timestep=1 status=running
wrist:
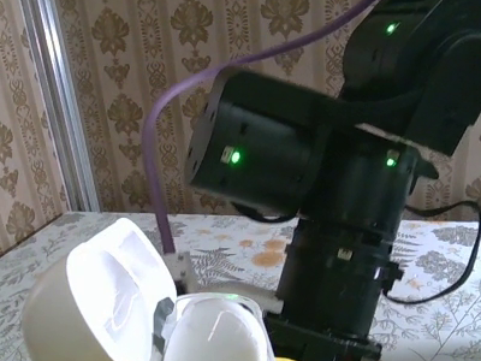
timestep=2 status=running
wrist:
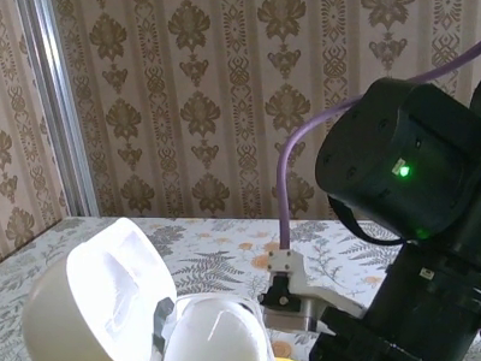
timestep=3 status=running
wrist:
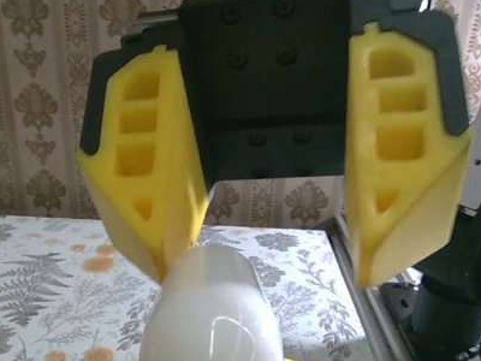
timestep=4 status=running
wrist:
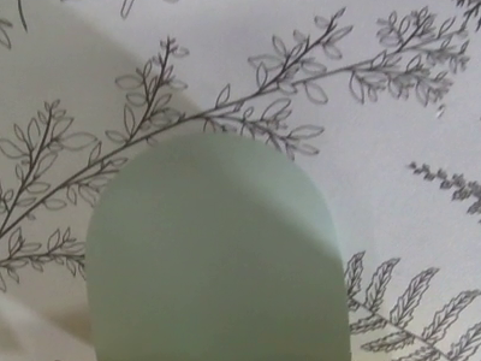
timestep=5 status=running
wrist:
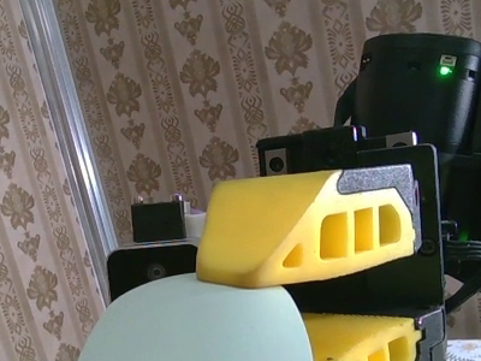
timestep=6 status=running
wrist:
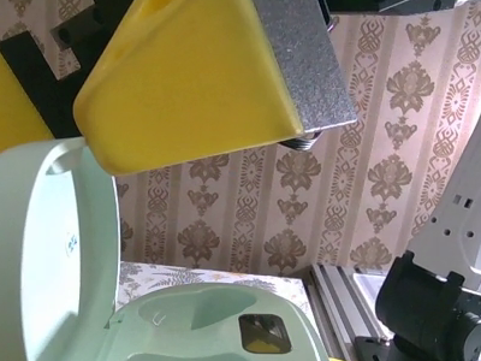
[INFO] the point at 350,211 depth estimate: 29.4 inches
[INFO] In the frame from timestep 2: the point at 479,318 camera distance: 10.1 inches
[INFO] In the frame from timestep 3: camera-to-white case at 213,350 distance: 2.3 inches
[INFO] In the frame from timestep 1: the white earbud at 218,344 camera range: 2.7 inches
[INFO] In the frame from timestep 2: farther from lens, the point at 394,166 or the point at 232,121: The point at 232,121
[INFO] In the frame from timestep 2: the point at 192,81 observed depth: 29.5 inches
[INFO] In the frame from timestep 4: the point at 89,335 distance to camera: 3.8 inches
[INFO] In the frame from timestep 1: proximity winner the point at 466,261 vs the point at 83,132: The point at 466,261
